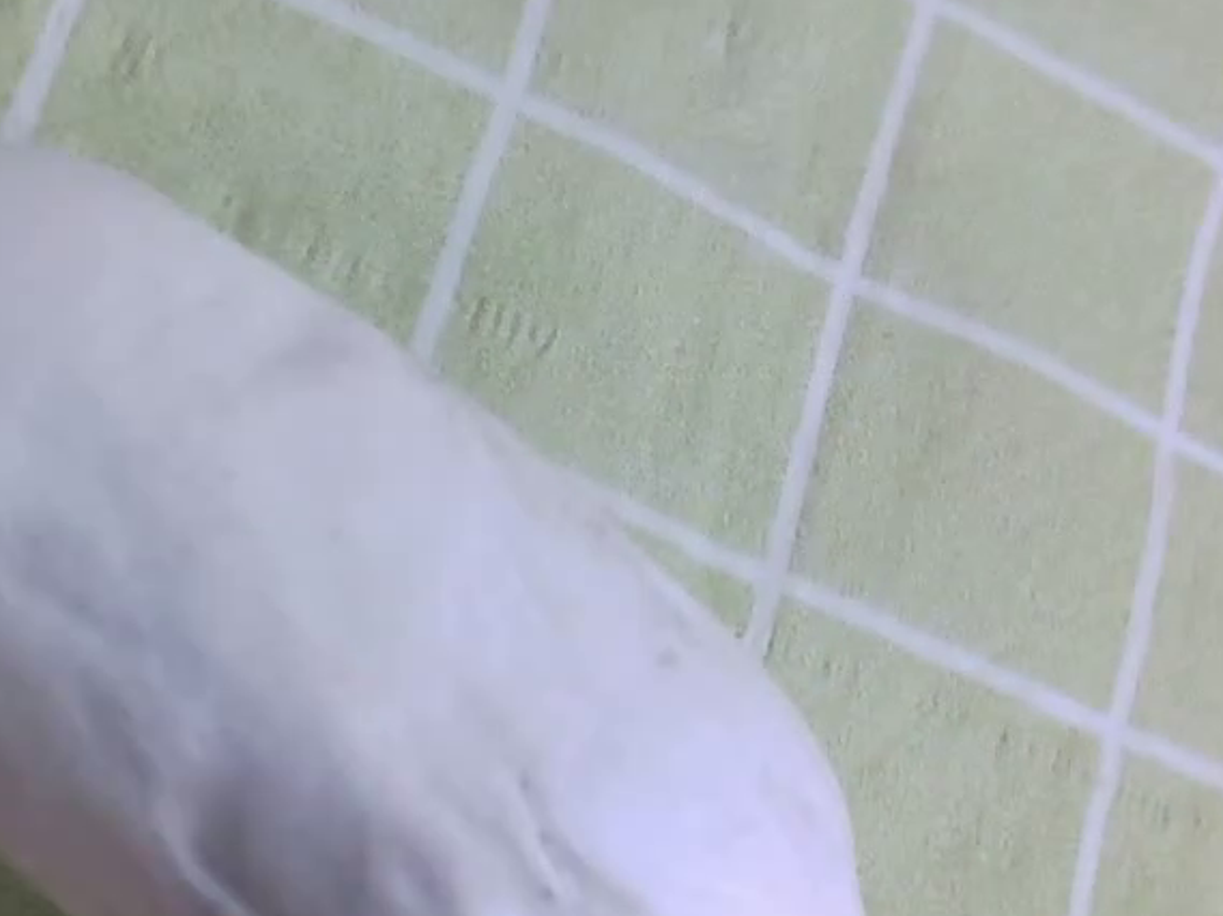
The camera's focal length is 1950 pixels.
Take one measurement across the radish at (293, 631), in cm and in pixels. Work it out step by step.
Real span: about 5.3 cm
Edge pixels: (65, 910), (478, 407)
Apparent span = sqrt((478 - 65)^2 + (910 - 407)^2) = 651 px
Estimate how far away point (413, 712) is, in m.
0.146
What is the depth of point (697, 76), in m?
0.230
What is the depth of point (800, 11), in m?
0.237
